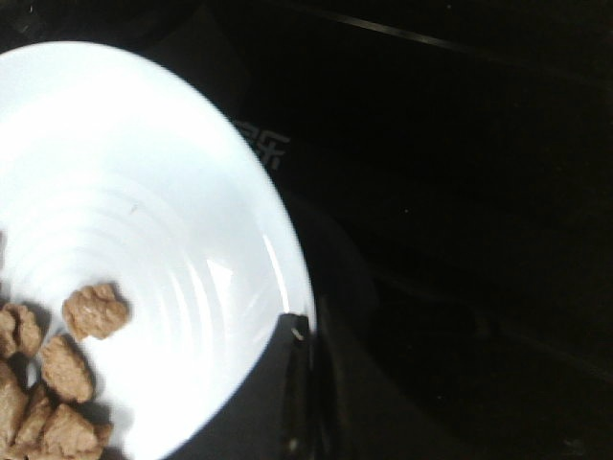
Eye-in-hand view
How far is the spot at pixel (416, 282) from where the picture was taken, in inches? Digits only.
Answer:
6.9
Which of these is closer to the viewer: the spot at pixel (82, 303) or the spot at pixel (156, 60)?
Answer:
spot at pixel (82, 303)
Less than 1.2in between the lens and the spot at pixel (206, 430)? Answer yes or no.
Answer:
No.
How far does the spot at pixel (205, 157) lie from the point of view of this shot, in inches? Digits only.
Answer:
5.1
